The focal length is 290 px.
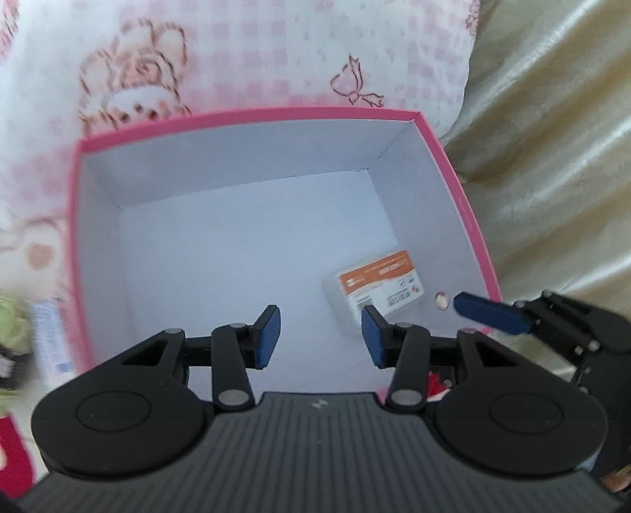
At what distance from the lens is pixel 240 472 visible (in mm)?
39

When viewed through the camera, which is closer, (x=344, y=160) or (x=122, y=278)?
(x=122, y=278)

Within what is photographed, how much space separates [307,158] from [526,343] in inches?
22.84

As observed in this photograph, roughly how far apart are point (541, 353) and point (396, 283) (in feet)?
1.533

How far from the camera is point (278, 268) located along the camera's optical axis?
269 mm

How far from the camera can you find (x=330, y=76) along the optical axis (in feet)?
0.839

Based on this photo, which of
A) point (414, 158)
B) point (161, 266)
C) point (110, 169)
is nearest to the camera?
point (110, 169)

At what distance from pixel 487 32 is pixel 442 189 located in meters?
0.466

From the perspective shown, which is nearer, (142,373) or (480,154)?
(142,373)

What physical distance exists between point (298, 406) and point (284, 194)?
0.824 ft

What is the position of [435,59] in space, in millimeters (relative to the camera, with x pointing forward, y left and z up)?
(293, -145, 228)

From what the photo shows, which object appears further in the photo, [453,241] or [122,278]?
[453,241]

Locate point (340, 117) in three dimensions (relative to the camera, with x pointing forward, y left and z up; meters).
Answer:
(0.222, -0.018, 0.101)

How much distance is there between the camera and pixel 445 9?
0.817 ft

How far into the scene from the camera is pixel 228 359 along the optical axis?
3.06 inches

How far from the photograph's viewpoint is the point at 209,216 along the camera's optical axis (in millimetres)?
262

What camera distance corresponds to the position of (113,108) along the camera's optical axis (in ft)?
0.575

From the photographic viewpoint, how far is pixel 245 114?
186mm

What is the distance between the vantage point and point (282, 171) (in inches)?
11.10

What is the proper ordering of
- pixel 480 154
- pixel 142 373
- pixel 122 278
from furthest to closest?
pixel 480 154 > pixel 122 278 > pixel 142 373

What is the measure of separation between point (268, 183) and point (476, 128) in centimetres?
51.8

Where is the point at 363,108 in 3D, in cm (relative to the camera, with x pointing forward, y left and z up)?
(22.1, -3.7, 11.0)

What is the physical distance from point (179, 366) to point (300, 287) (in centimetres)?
19.5
